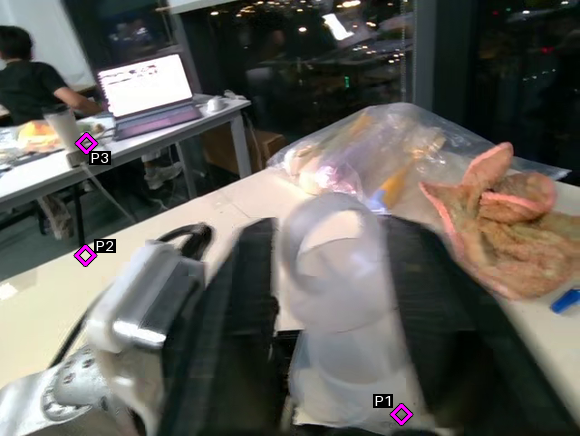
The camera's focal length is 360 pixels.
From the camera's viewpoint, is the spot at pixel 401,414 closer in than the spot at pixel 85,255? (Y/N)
Y
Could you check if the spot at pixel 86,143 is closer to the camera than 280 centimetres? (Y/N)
Y
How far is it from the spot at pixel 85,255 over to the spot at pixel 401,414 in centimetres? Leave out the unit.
60.5
